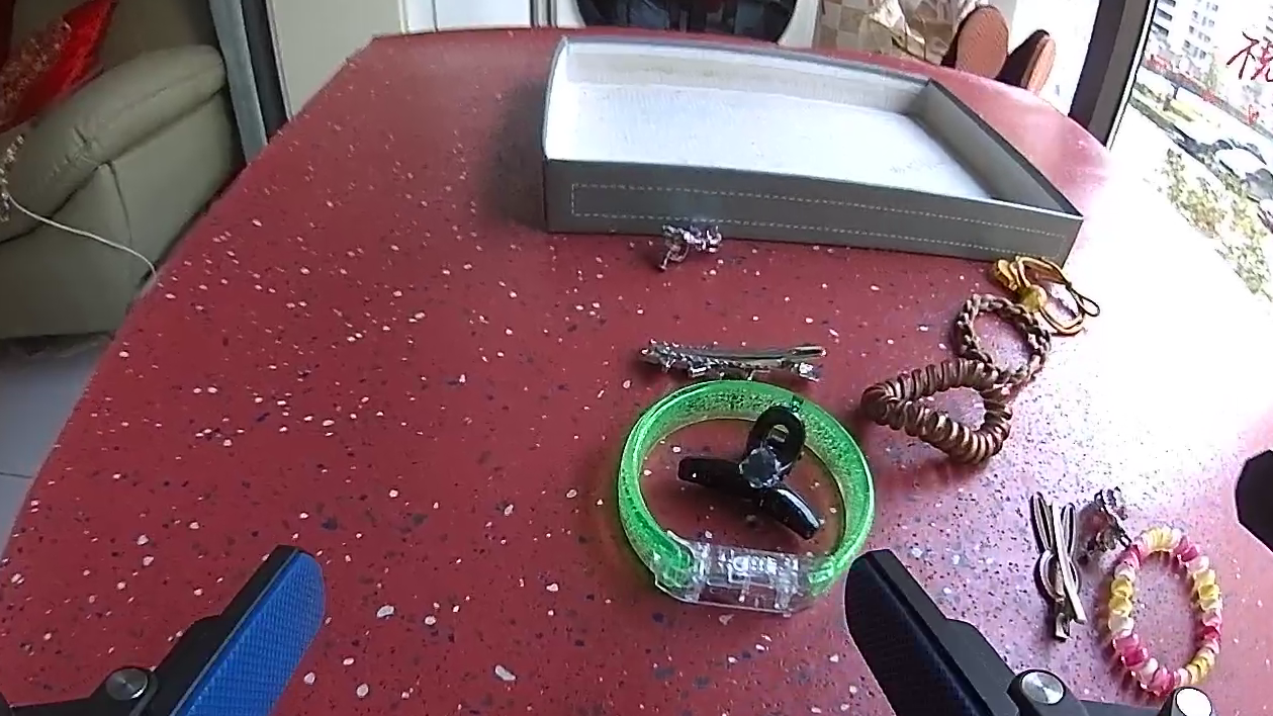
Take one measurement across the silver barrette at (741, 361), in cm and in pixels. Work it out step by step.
Physical size ≈ 6.3 cm
Endpoints: (641, 359), (816, 364)
Apparent size = sqrt((816 - 641)^2 + (364 - 359)^2) = 175 px
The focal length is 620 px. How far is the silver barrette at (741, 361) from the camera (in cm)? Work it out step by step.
Distance from the camera = focal length * physical size / apparent size = 620 * 6.3 / 175 = 22.3 cm
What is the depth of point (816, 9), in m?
1.202
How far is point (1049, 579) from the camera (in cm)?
15.1
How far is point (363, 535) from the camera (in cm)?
16.9
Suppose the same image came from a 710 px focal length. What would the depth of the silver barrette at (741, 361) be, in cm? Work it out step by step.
Distance from the camera = focal length * physical size / apparent size = 710 * 6.3 / 175 = 25.6 cm
